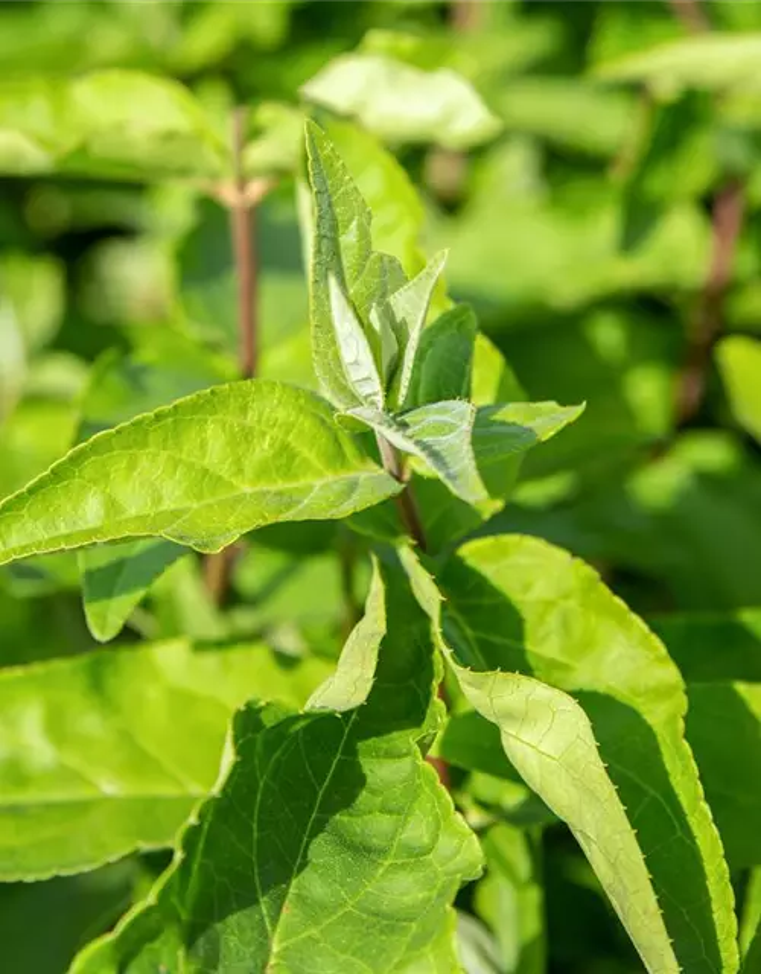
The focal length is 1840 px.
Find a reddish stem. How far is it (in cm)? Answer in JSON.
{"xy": [710, 299], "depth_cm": 49.6}
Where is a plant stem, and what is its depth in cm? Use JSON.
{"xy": [245, 320], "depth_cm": 39.3}
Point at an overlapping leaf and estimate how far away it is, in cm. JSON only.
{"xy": [404, 101], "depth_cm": 38.1}
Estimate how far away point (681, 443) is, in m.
0.49
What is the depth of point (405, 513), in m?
0.31
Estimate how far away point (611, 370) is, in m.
0.49
